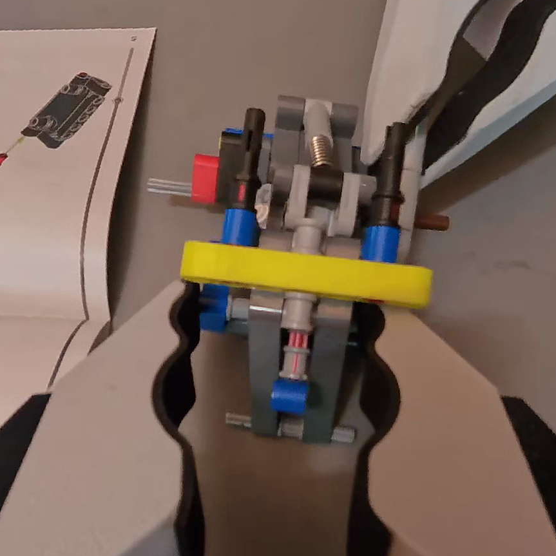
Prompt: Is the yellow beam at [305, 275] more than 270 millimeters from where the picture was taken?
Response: No.

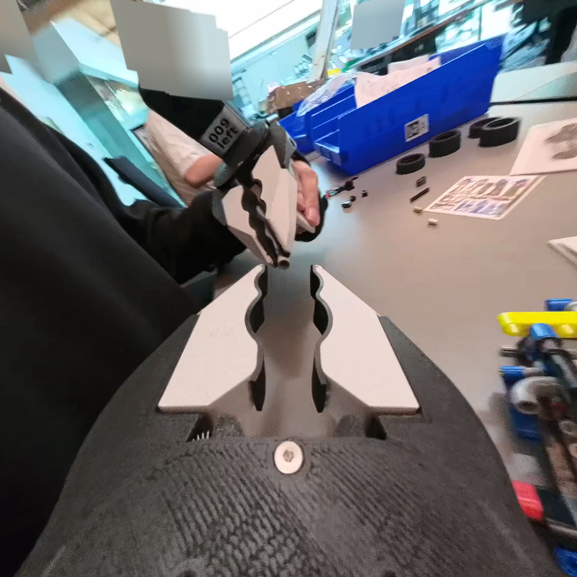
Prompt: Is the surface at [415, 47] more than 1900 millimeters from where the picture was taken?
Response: Yes.

